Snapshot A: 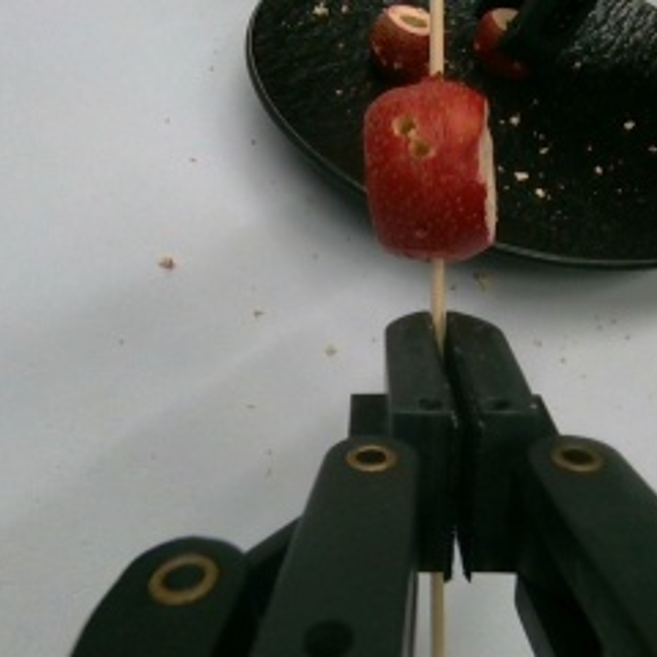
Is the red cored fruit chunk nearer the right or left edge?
Right
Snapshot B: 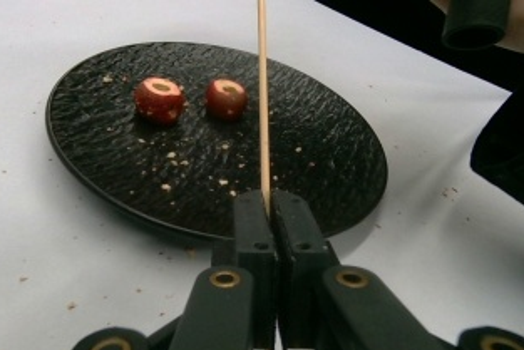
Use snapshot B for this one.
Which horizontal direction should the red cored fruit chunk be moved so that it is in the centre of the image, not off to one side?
Right
